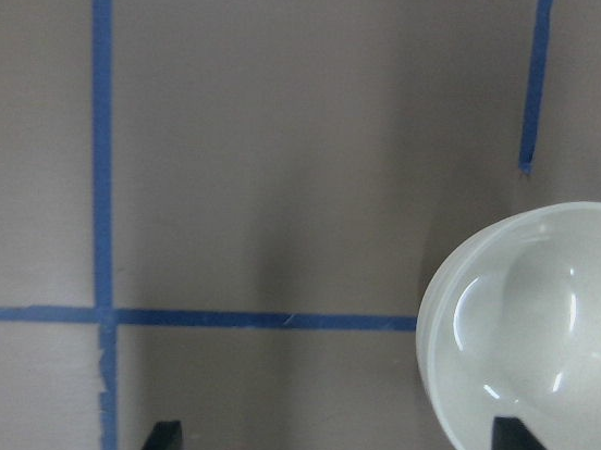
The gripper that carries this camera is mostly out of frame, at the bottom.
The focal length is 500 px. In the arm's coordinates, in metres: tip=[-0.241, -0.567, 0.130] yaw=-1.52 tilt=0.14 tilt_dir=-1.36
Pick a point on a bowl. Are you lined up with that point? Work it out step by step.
Bowl: pixel (529, 313)
Going straight down, the gripper lands at: (285, 326)
Offset right in the picture ≈ 0.154 m
Offset up in the picture ≈ 0.000 m
Picture right, in the arm's axes = (cos(yaw), sin(yaw)) = (cos(-1.52), sin(-1.52)) = (0.051, -0.999)
Picture up, in the arm's axes = (-sin(yaw), cos(yaw)) = (0.999, 0.051)
Move = offset right × picture right + offset up × picture up = 0.154 × (0.051, -0.999) + 0.000 × (0.999, 0.051) = (0.008, -0.154) m
Target = tip + move = (-0.241, -0.567) + (0.008, -0.154) = (-0.233, -0.721) m
Distance to move = √(0.008² + (-0.154)²) = 0.154 m
Lined up (within 0.02 m)? 0.154 ≥ 0.02, so no
